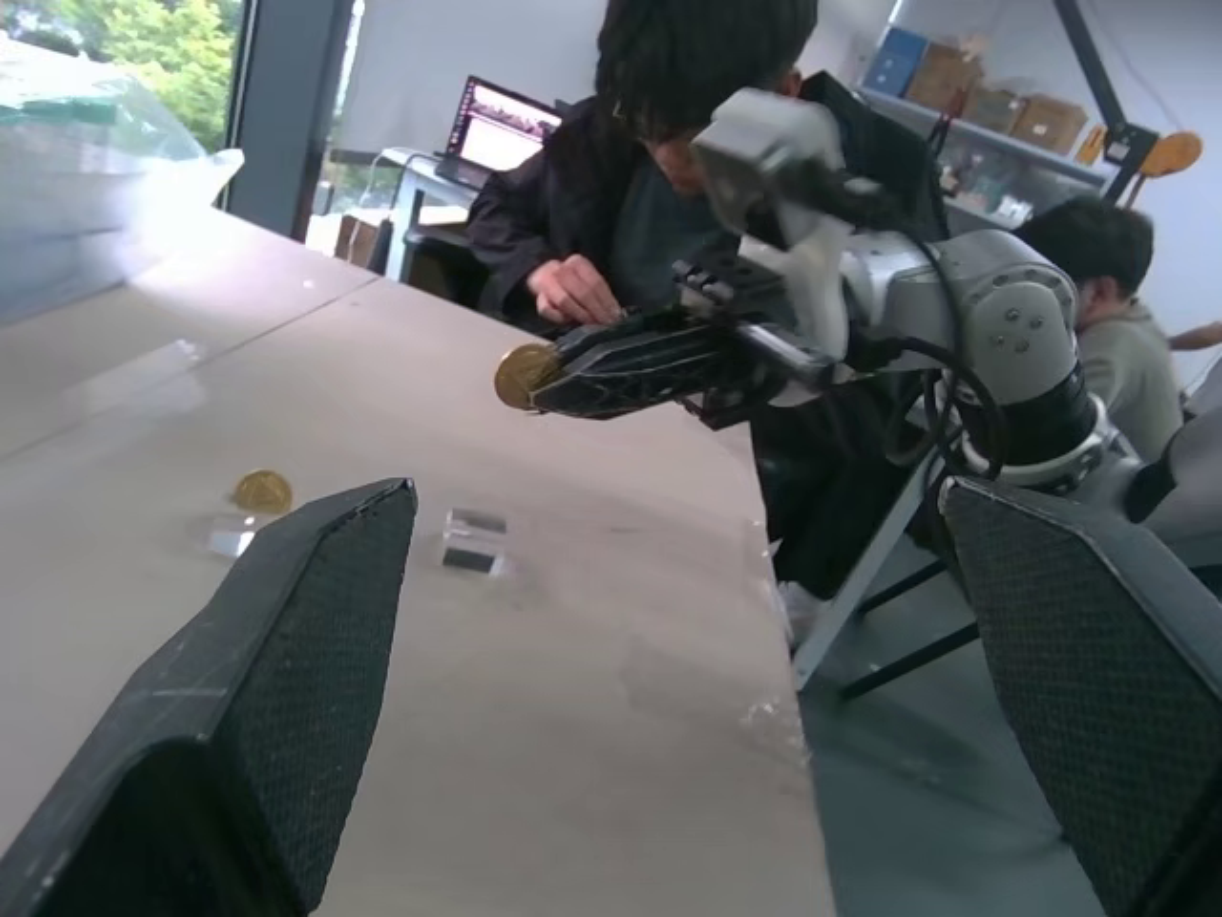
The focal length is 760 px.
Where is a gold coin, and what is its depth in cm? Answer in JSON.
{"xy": [260, 491], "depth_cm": 32.6}
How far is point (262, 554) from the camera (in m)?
0.075
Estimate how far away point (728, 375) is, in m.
0.303
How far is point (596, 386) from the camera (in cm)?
30.5
